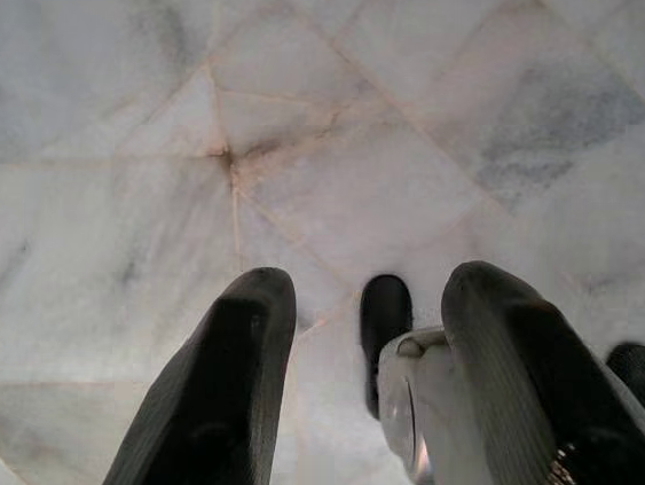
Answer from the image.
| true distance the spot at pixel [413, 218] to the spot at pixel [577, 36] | 35.1 centimetres. |
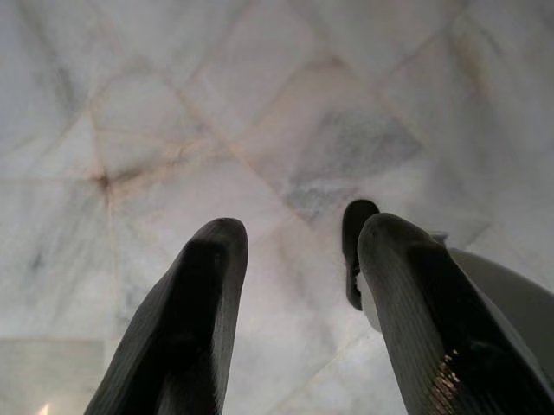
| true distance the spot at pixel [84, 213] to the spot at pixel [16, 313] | 25.7 centimetres. |
